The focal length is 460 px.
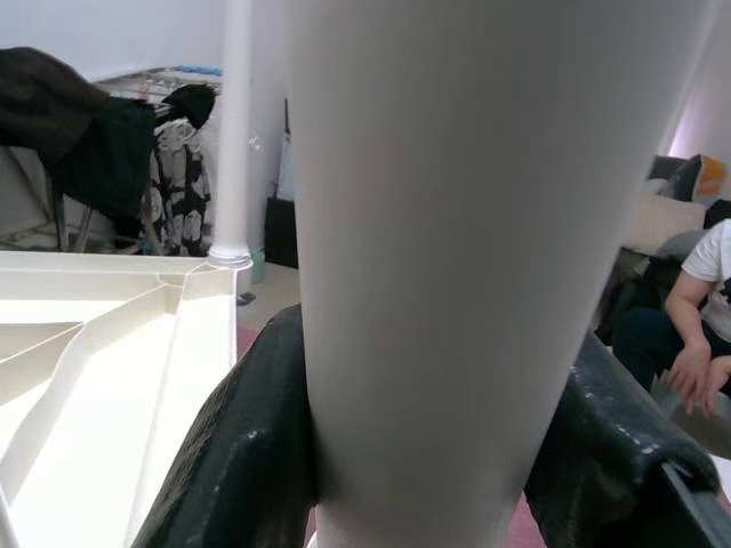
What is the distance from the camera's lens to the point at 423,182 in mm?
47

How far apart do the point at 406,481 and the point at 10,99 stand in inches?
41.75

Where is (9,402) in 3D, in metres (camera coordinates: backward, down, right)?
(-0.326, 0.095, -0.255)

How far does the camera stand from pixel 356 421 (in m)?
0.058

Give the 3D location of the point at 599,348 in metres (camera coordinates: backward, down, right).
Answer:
(-0.067, 0.012, 0.034)

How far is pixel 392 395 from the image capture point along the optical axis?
0.054 m

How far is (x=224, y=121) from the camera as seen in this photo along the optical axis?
51.3 cm

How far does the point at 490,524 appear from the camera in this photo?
0.069 metres

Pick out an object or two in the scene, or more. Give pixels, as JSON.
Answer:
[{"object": "leg", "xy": [456, 228]}]

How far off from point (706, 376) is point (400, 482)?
1357mm

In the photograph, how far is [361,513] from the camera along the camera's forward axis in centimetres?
6.7

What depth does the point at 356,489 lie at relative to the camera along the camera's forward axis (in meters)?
0.064

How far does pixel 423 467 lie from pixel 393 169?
37mm

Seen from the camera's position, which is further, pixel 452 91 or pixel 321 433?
pixel 321 433

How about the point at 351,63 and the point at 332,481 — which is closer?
the point at 351,63

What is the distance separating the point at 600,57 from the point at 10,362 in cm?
42.0

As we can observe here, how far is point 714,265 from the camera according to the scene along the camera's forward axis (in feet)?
4.097

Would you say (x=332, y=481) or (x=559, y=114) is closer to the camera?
(x=559, y=114)
